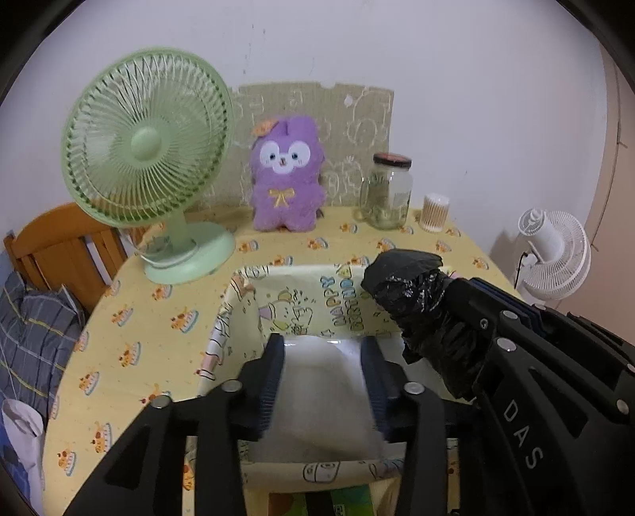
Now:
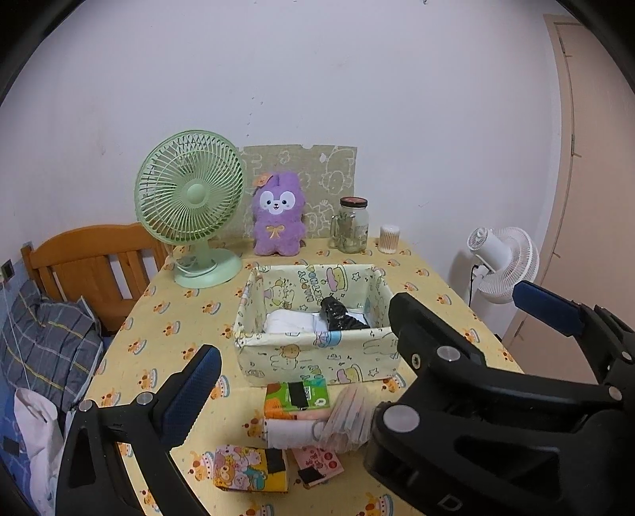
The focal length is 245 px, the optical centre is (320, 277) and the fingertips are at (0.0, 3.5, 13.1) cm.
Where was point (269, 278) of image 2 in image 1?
[267, 288]
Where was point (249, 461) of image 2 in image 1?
out of view
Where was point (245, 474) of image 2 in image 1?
out of view
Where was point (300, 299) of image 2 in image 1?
[322, 322]
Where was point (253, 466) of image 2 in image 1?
out of view
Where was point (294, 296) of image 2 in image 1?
[312, 317]
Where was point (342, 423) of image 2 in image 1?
out of view
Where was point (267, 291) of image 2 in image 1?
[264, 309]
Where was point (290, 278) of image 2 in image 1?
[305, 288]
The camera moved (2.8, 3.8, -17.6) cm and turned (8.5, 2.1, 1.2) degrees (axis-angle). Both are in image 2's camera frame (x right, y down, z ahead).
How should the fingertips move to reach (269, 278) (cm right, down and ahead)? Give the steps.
Match in image 1: (267, 288)
Lens distortion: small
Corrected for the turn = (267, 288) rotated by (-8.5, -2.1, -1.2) degrees = (257, 326)
Parallax in y = 326 - 278 = 48 px
Pixels from centre = 326 - 277 = 49 px
Depth = (focal length * move down - pixels from centre * move ahead) / parallax = (245 * 3.8 - 49 * (-17.6)) / 48 = (931 - (-862.4)) / 48 = 1793.4 / 48 = 37.4 cm
Right of the camera = (x - centre x) * depth / focal length = (269 - 320) * 37.4 / 245 = -7.8 cm
Down from the camera = (y - centre y) * depth / focal length = (278 - 277) * 37.4 / 245 = 0.2 cm
Offset = (right, down, depth) - fingertips = (-7.8, 0.2, 37.4) - (0.0, 3.5, 13.1) = (-7.8, -3.3, 24.3) cm
Between the fingers? no
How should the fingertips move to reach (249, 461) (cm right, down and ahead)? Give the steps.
Match in image 1: out of view, so can't triangulate
Depth ≈ 18.2 cm
Right of the camera ≈ -7.0 cm
Down from the camera ≈ 18.1 cm
Offset = (right, down, depth) - fingertips = (-7.0, 18.1, 18.2) - (0.0, 3.5, 13.1) = (-7.0, 14.6, 5.1) cm
Between the fingers? no
